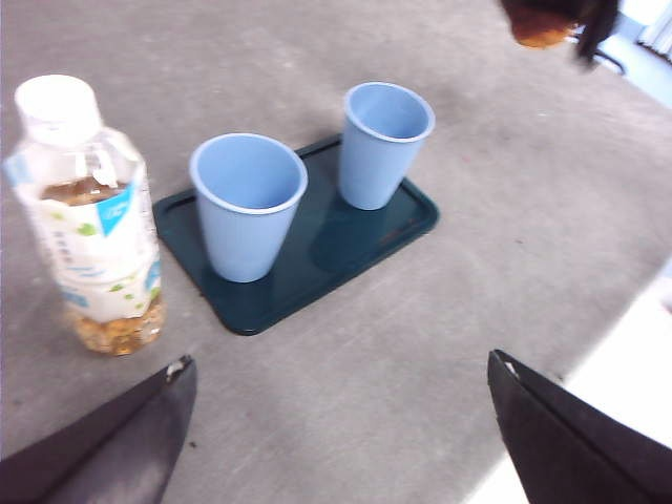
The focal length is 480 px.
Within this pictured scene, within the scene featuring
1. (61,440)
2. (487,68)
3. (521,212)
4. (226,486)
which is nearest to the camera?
(61,440)

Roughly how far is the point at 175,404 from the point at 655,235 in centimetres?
65.1

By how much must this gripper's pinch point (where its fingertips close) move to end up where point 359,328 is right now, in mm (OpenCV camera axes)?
(13, 38, 300)

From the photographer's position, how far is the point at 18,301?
368 mm

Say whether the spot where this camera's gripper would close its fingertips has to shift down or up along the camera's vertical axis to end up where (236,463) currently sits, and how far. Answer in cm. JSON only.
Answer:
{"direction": "down", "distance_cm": 11.8}

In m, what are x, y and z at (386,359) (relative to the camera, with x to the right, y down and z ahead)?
(0.037, 0.092, 0.411)

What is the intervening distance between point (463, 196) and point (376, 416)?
291 millimetres

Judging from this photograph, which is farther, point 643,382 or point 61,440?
point 643,382

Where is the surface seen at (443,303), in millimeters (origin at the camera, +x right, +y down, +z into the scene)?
(96, 50, 460)

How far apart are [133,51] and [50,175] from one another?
1.385ft

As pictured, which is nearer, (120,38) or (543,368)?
(543,368)

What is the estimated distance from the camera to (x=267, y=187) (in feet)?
1.321

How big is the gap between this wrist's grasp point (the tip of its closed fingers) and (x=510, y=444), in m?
0.042

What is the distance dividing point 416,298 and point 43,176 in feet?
1.055

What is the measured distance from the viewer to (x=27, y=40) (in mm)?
552

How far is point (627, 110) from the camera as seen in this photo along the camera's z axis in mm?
778

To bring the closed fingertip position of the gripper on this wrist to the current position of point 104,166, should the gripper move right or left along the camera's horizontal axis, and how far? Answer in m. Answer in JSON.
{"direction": "left", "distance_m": 0.121}

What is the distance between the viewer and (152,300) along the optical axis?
0.337 meters

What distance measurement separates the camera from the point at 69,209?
0.234 m

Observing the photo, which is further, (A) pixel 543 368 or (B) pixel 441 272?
(B) pixel 441 272

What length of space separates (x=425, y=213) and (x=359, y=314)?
155 millimetres

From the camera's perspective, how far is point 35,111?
20.9cm

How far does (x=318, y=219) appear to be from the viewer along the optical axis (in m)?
0.484

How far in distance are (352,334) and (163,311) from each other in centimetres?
15.7

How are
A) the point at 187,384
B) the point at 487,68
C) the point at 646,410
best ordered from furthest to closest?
the point at 487,68 > the point at 646,410 > the point at 187,384

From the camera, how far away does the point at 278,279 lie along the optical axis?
0.430m

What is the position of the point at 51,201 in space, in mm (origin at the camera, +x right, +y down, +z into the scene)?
(-141, -25, 232)
